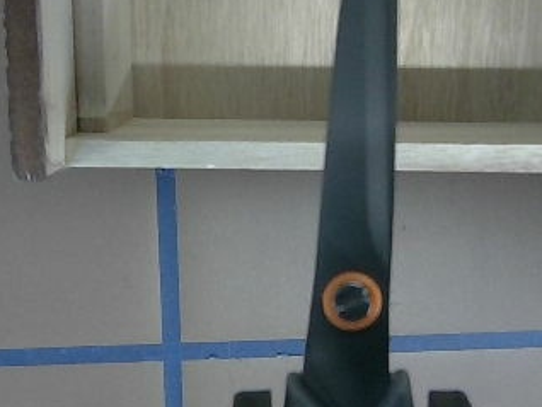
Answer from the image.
(1) How far apart, point to point, are pixel (382, 355) and the blade located at (360, 121)? Use inches.
Solution: 1.6 in.
(2) Pick the farther one: the blade located at (360, 121) or pixel (467, 338).
Solution: Pixel (467, 338).
(3) Check: pixel (491, 183) nearer than 7 in to camera? Answer yes or no.
Solution: No.
